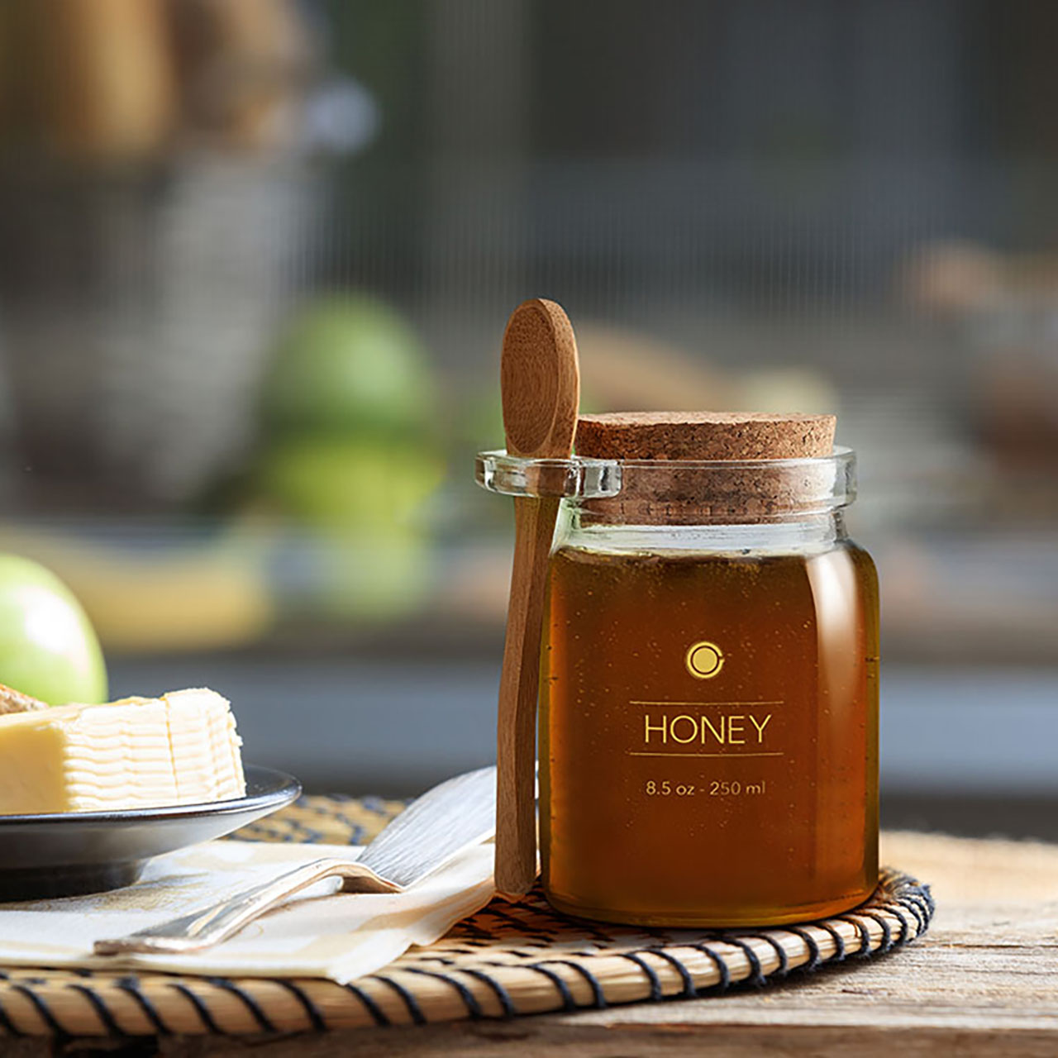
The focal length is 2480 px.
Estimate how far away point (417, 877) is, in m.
0.532
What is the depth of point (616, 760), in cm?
49.3
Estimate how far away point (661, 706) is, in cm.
48.9
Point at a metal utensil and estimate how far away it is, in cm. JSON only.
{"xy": [370, 872], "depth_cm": 52.0}
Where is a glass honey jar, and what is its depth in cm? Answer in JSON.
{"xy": [703, 672], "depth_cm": 48.8}
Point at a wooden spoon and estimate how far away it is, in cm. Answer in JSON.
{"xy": [533, 536], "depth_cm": 51.7}
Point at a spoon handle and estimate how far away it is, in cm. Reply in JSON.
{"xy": [521, 701], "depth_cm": 51.8}
